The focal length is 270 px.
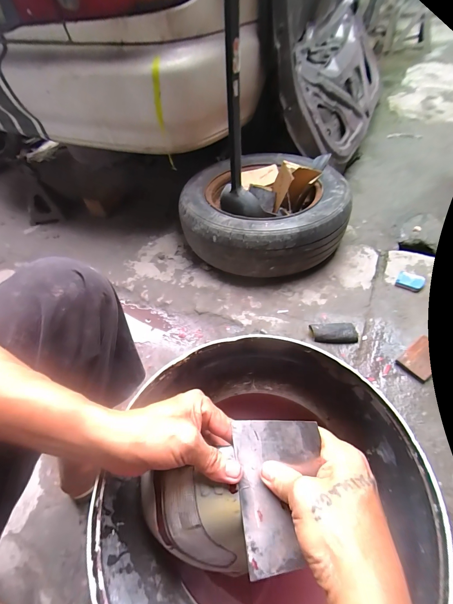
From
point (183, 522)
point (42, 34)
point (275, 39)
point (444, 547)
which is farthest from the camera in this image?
point (275, 39)

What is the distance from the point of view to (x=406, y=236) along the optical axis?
1054mm

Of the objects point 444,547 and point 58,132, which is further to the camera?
point 58,132

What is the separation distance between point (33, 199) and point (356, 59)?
181.9 cm

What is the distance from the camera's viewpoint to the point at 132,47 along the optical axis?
27.39 inches

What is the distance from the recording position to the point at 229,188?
0.904 m

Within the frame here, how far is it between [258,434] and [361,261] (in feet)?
2.656

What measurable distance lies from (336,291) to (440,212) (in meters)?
0.696

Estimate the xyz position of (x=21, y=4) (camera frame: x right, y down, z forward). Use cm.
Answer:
(-54.7, -79.3, 71.2)

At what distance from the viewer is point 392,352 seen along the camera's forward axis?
0.690 meters

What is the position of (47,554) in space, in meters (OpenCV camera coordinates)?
(-0.341, 0.481, 0.507)

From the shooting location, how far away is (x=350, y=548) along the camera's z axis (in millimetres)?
167

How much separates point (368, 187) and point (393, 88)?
1.498 meters

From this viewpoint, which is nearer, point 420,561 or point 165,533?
point 420,561

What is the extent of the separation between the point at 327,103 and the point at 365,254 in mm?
722

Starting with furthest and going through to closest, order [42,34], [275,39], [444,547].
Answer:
[275,39] → [42,34] → [444,547]

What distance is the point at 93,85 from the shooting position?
78.7cm

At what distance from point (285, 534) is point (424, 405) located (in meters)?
0.540

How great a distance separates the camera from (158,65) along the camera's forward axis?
0.706 m

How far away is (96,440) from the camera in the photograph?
22.9cm

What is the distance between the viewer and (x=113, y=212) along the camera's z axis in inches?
52.61

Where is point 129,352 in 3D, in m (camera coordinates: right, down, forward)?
(-0.179, 0.094, 0.496)
